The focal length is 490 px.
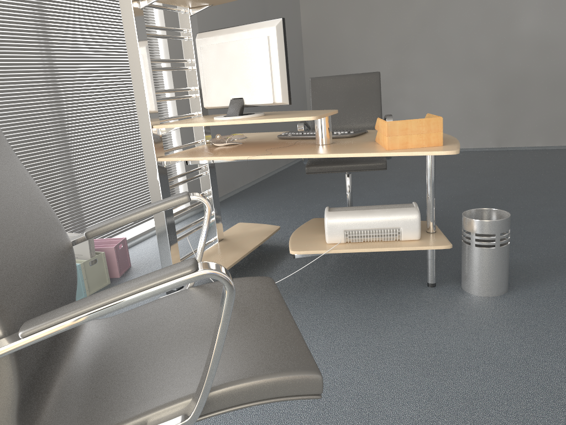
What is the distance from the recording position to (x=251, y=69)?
7.40 feet

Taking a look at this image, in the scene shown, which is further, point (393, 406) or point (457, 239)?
point (457, 239)

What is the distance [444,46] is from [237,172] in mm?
3041

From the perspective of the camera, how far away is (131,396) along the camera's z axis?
2.91 ft

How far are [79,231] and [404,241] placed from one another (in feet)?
6.83

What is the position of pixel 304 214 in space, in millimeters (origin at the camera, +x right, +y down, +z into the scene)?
(170, 15, 3920)

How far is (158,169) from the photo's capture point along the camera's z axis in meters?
2.42

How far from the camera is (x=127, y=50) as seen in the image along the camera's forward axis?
2291 millimetres

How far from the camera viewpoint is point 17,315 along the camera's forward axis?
0.79 m

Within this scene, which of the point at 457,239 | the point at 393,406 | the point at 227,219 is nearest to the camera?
the point at 393,406

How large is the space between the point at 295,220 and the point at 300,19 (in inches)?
149

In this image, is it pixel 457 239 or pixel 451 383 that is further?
pixel 457 239

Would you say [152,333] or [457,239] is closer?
[152,333]

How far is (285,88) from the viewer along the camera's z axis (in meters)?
2.22

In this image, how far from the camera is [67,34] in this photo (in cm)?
304

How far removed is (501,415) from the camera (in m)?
1.50

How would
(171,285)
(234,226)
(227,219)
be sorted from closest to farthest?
1. (171,285)
2. (234,226)
3. (227,219)

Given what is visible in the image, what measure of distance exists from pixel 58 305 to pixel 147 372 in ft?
0.81

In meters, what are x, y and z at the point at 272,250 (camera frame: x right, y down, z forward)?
(-0.07, 0.25, 3.14)

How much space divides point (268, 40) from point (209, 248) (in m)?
1.25

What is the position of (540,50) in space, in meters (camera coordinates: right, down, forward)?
(2.92, -1.84, 5.56)

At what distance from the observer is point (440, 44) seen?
234 inches

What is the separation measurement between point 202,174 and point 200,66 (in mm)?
646
